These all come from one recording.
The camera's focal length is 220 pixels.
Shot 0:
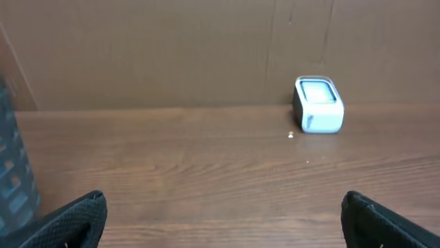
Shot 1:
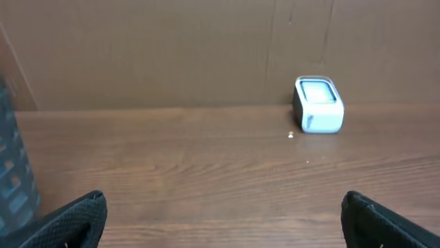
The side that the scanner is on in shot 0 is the right.
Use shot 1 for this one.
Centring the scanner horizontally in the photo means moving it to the left.
